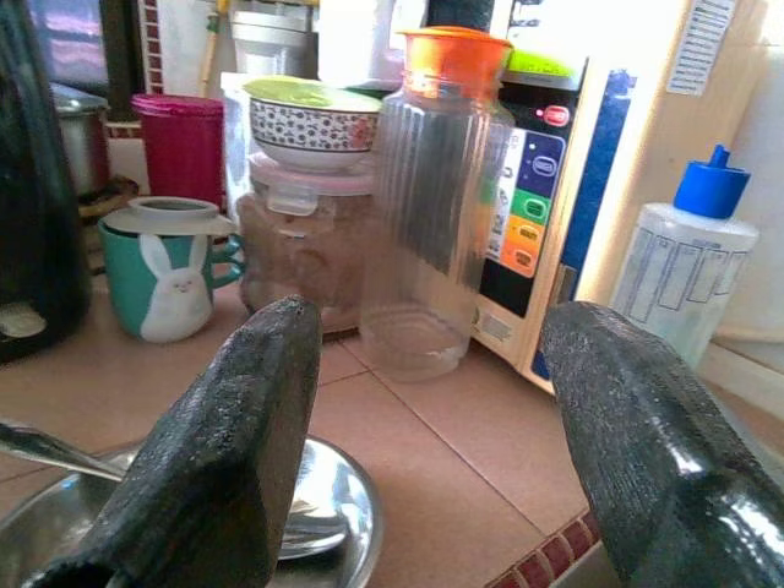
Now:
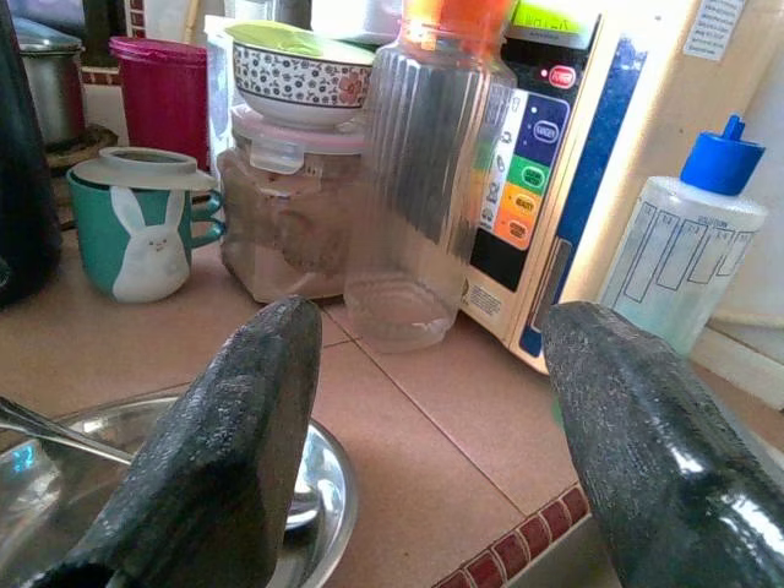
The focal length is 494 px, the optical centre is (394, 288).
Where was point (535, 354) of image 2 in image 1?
[547, 378]
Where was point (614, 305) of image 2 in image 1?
hidden
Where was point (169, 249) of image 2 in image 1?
[193, 290]
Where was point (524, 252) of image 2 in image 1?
[531, 280]
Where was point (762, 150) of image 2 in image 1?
[747, 176]
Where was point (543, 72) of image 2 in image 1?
[538, 112]
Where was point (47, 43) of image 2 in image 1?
[76, 104]
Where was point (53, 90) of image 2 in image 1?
[81, 146]
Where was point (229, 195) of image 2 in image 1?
[248, 237]
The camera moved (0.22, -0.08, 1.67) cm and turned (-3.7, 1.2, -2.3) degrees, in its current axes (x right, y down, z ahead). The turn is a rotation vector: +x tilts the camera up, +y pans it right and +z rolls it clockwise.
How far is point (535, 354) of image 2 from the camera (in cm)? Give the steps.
Match in image 1: (547, 378)
Lens distortion: small
Without the rotation = (547, 378) rotated by (3.7, -1.2, 2.3) degrees = (531, 351)
Parallax in x = 531 - 535 = -4 px, too small to triangulate
Depth ≈ 35.6 cm
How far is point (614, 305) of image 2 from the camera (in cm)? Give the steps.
Match in image 1: hidden, so can't triangulate
Depth ≈ 29.1 cm
